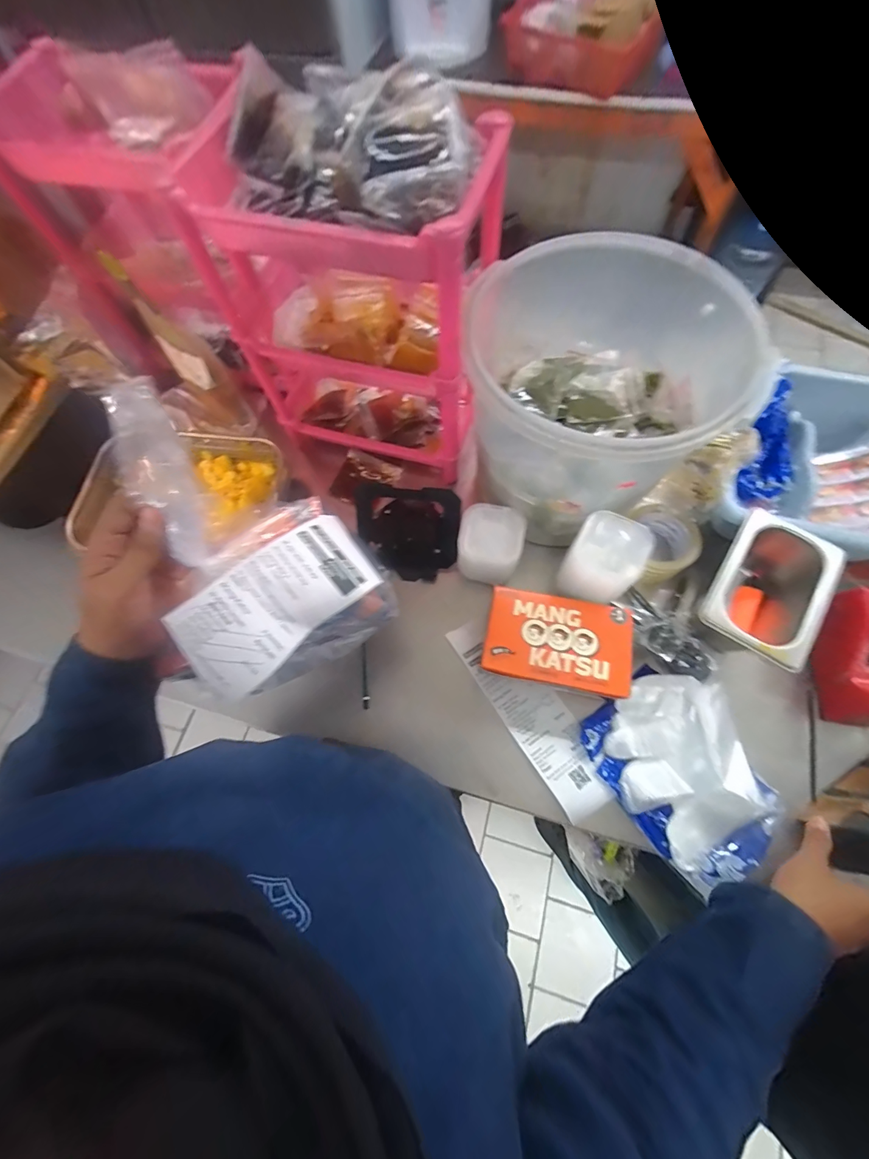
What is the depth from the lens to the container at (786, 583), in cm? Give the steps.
Edges: (806, 531), (746, 649)
Actual size parallel to the image plane ≈ 16.7 cm
Size in the image = √((806 - 746)² + (649 - 531)²) = 132 px
Focal length ≈ 400 px
Distance from the camera = focal length × actual size / size in the image = 400 × 16.7 / 132 = 50.6 cm
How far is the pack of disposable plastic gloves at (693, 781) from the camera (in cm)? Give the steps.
Edges: (632, 683), (765, 860)
Actual size parallel to the image plane ≈ 26.1 cm
Size in the image = √((765 - 632)² + (860 - 683)²) = 221 px
Distance from the camera = focal length × actual size / size in the image = 400 × 26.1 / 221 = 47.2 cm
